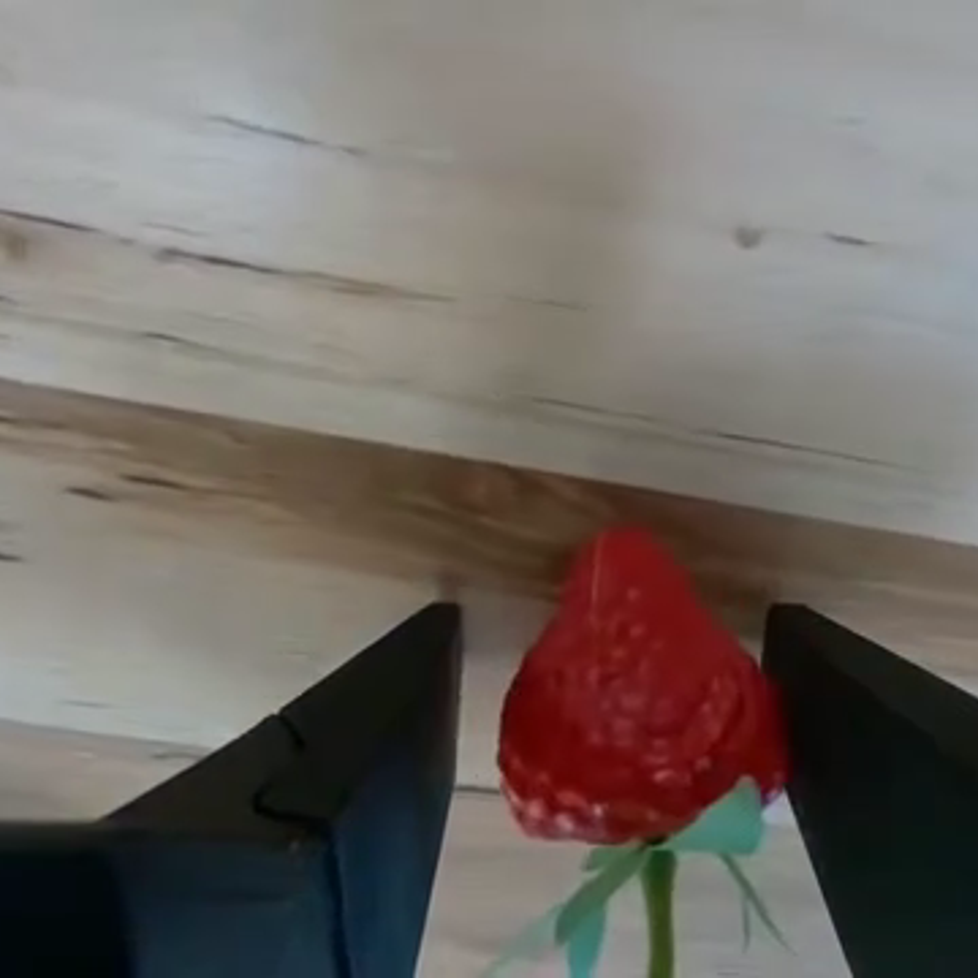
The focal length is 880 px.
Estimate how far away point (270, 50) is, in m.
0.09
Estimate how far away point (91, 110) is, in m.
0.09
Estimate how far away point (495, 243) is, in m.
0.10
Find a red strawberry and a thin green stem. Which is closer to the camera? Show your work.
Red strawberry: at (642, 704), depth ≈ 8.8 cm
Thin green stem: at (661, 897), depth ≈ 11.4 cm
Comparison: 8.8 < 11.4
Closer: red strawberry
